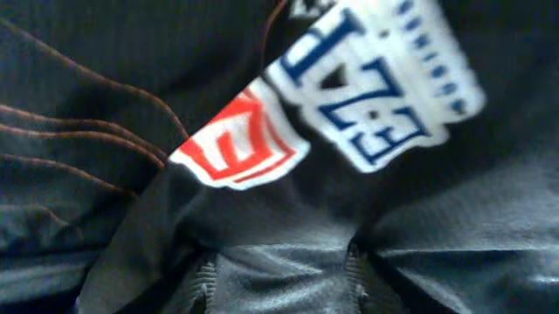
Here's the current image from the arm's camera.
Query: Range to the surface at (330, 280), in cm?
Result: The depth is 10.3 centimetres.
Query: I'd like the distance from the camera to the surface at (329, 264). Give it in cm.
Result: Around 10.1 centimetres.
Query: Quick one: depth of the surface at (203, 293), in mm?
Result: Maybe 84 millimetres.
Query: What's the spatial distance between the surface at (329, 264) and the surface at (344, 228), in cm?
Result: That's roughly 1.8 centimetres.
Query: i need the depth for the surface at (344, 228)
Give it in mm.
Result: Its depth is about 93 millimetres.
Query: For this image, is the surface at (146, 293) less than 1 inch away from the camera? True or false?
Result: False.
